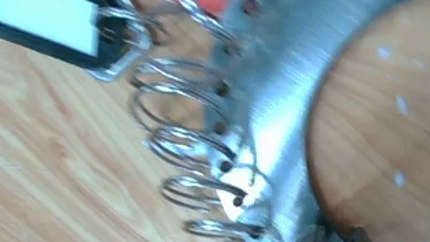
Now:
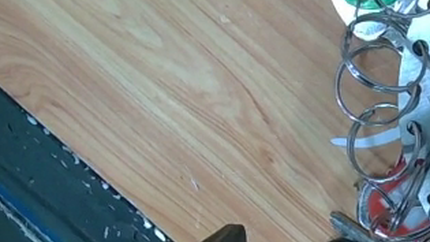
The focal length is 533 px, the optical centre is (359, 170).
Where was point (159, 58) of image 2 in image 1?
out of view
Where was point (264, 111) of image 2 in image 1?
[59, 99]
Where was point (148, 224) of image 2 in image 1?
out of view
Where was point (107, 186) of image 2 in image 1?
out of view
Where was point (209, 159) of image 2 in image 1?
out of view
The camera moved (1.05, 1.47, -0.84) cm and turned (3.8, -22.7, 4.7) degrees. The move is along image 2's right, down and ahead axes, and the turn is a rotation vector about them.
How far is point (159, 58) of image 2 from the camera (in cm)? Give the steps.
Same point in image 1: out of view, so can't triangulate
Depth ≈ 18.7 cm
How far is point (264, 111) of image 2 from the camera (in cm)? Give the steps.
Same point in image 1: (59, 99)
Lens distortion: small
Corrected for the turn = (59, 99) rotated by (-3.8, 22.7, -4.7) degrees = (295, 155)
Disparity in y = 155 - 111 = 44 px
Pixels from centre = 155 - 170 = -15 px
Depth = (focal length × move down - pixels from centre × move ahead) / disparity = (533 × 1.47 - (-15) × (-0.84)) / 44 = (783.51 - 12.6) / 44 = 770.91 / 44 = 17.5 cm
